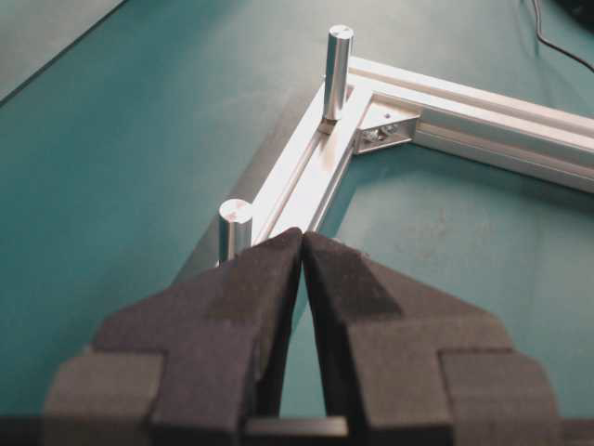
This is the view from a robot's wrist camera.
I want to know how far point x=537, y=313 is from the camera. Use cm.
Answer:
28.8 centimeters.
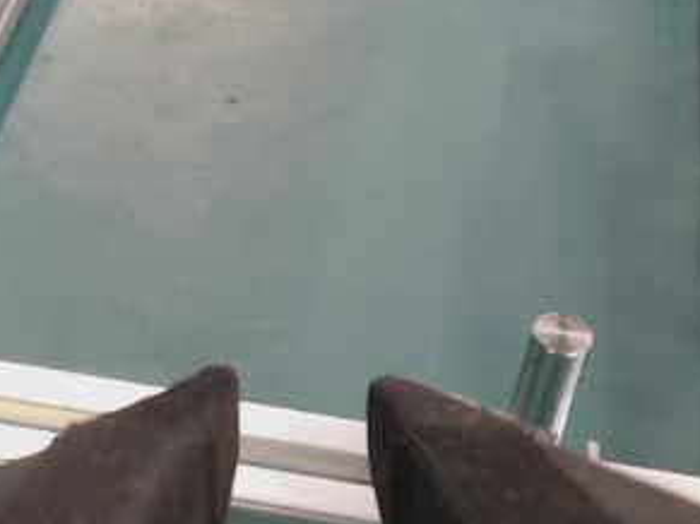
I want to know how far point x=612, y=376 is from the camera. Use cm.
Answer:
41.2 centimeters.
